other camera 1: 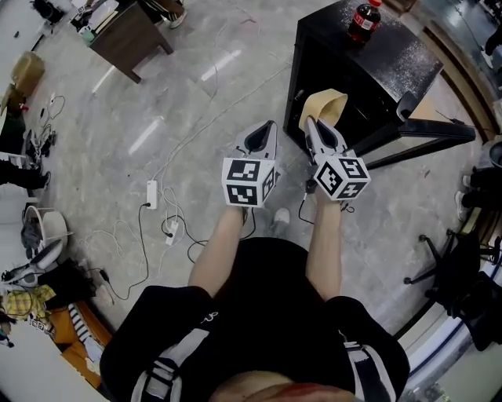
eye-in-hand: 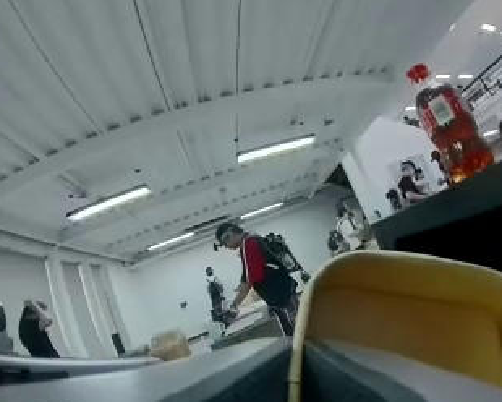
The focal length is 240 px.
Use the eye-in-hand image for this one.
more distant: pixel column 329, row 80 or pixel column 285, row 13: pixel column 329, row 80
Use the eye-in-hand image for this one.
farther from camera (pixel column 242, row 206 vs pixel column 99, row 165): pixel column 242, row 206
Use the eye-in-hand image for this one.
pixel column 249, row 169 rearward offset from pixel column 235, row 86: 1.93 m
